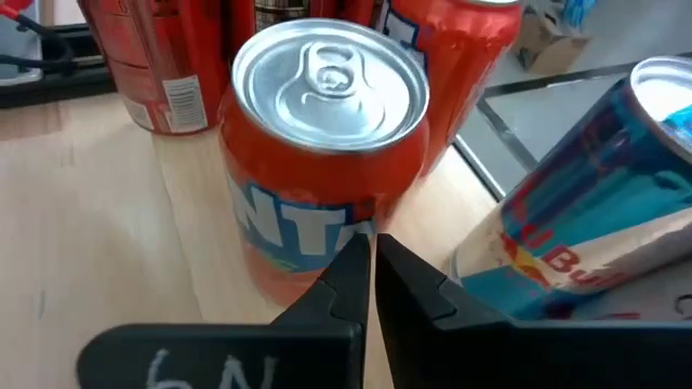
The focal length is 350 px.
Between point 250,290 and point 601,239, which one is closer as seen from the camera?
point 601,239

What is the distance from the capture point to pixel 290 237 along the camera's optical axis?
4.55 inches

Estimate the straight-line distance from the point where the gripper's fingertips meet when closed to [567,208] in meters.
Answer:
0.07

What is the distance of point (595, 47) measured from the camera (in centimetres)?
213.2

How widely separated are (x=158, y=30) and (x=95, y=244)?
147 millimetres

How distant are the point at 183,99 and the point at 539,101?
1922 millimetres

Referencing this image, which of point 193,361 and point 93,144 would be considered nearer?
point 193,361

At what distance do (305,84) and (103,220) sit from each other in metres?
0.21

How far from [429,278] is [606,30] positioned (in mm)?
2979

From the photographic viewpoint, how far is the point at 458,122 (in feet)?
0.63

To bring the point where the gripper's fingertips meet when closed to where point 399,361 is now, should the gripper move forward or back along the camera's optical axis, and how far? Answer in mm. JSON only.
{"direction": "back", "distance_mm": 32}

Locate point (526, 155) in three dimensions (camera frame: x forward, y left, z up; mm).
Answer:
(1514, -793, 159)

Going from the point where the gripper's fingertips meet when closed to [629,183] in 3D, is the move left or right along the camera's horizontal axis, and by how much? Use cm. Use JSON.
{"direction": "right", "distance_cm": 7.0}

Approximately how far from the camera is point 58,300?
205 mm

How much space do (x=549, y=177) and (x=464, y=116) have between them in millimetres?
76

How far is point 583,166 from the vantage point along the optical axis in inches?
4.31

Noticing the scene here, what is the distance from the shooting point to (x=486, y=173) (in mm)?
291

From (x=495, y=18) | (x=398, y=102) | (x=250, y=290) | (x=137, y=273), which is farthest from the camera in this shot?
(x=137, y=273)

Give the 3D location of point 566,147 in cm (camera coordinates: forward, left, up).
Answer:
(12.0, -7.7, 1.5)

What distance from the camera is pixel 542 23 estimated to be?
1.72 meters

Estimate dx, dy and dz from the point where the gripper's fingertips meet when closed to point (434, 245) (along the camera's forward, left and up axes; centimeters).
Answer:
(10.3, -4.4, -1.4)

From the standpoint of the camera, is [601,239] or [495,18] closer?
[601,239]

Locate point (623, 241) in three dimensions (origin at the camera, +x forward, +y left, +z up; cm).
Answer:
(10.7, -8.6, -1.5)

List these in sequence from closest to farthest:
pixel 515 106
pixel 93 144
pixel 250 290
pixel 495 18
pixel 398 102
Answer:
pixel 398 102 → pixel 495 18 → pixel 250 290 → pixel 93 144 → pixel 515 106

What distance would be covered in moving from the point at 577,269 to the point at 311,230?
9.6cm

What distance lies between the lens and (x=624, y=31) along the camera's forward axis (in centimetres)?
229.9

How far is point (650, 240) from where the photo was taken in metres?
0.10
